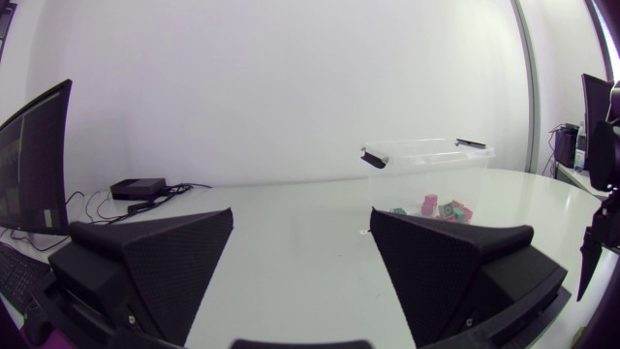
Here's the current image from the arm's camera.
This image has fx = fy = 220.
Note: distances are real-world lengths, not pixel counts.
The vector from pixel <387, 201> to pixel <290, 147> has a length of 463 millimeters.
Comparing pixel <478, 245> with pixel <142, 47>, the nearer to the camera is pixel <478, 245>.
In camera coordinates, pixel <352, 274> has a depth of 314 millimeters.
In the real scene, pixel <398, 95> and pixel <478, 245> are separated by 833 millimeters, point to point.
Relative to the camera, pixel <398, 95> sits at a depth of 758 millimeters.
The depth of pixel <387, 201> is 391 millimeters.
